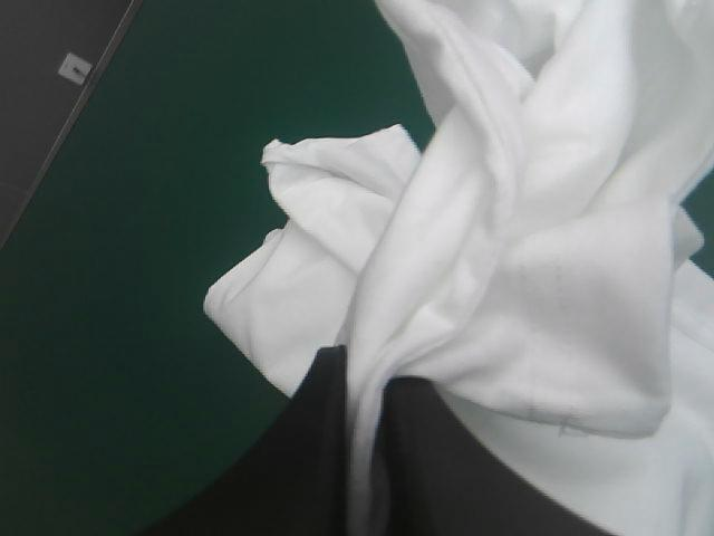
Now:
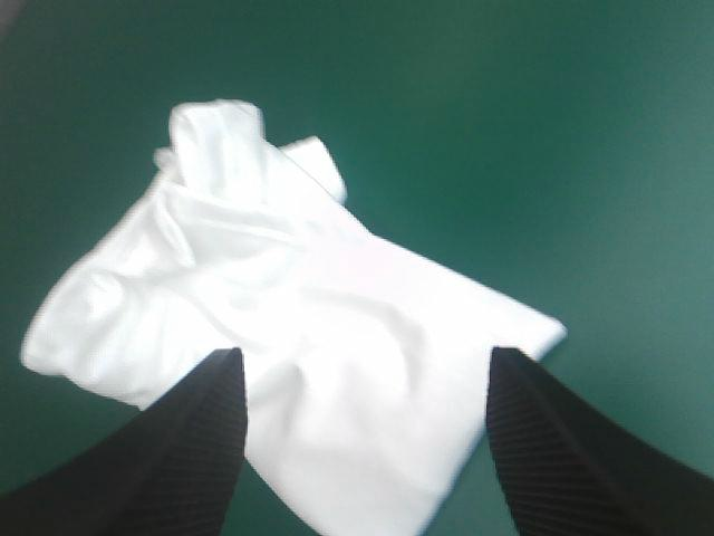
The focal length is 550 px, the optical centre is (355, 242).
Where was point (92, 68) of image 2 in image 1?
[211, 79]
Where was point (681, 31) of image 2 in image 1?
out of view
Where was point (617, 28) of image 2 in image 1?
out of view
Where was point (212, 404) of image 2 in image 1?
on the gripper
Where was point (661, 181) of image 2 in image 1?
out of view
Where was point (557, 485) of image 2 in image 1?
on the gripper
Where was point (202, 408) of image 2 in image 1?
on the gripper
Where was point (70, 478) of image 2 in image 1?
on the gripper
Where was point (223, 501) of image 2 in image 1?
on the gripper
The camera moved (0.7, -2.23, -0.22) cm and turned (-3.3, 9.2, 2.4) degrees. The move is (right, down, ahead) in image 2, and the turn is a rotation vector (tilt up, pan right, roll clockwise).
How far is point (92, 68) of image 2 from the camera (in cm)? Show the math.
Match in image 1: (211, 79)
Lens distortion: small
Without the rotation = (211, 79) rotated by (3.3, -9.2, -2.4) degrees = (100, 42)
Disparity in y = 42 - 68 = -26 px
Pixels from centre = 42 - 242 = -200 px
Depth = (focal length * move down - pixels from centre * move ahead) / disparity = (550 * (-2.23) - (-200) * (-0.22)) / (-26) = (-1226.5 - 44) / (-26) = -1270.5 / (-26) = 48.9 cm
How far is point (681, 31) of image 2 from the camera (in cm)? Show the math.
Match in image 1: out of view, so can't triangulate
Estimated depth ≈ 28.8 cm
